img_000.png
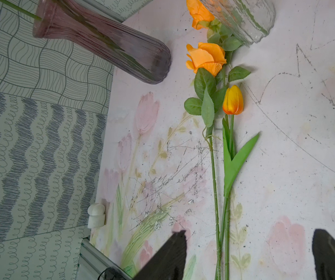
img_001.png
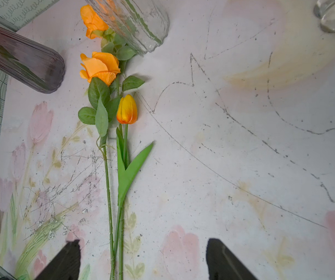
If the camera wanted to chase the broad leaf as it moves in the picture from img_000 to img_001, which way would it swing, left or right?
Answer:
Left
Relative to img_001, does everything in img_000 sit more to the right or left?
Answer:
Right
